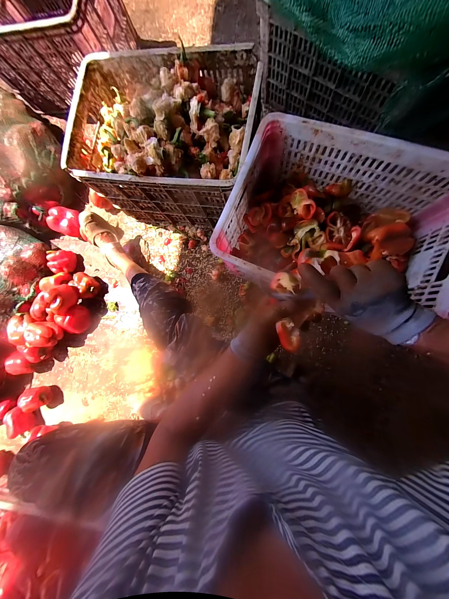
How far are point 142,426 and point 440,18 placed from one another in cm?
98.9

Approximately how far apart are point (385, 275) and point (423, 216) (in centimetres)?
54.6

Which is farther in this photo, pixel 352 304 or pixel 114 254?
pixel 114 254

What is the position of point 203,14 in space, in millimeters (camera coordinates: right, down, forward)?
(-88, -1211, 849)

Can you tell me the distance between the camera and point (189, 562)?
0.504 feet

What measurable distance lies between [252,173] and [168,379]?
747 mm

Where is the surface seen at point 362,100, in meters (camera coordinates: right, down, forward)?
(0.387, -0.555, 0.558)

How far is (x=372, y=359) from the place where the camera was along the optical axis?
66.7cm

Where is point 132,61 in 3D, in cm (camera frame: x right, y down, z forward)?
(-25.9, -66.5, 55.9)

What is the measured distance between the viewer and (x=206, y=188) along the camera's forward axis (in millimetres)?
503

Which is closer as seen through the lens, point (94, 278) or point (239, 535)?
point (239, 535)

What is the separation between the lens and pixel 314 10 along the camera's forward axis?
47.2 cm

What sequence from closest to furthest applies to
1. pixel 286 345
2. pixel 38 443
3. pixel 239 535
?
1. pixel 239 535
2. pixel 286 345
3. pixel 38 443

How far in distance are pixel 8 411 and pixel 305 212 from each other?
1.34 metres

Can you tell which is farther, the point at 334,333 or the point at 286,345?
the point at 334,333

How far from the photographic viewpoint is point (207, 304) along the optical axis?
0.78 m

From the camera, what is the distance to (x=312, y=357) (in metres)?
0.70

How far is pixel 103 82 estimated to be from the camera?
0.62 m

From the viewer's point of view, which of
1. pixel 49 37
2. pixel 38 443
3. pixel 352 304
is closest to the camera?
pixel 352 304

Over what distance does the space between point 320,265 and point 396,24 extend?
0.49 metres

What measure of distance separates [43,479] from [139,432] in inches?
6.96

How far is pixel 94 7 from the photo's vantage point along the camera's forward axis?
66.7 centimetres

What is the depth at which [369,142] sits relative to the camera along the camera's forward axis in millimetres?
434
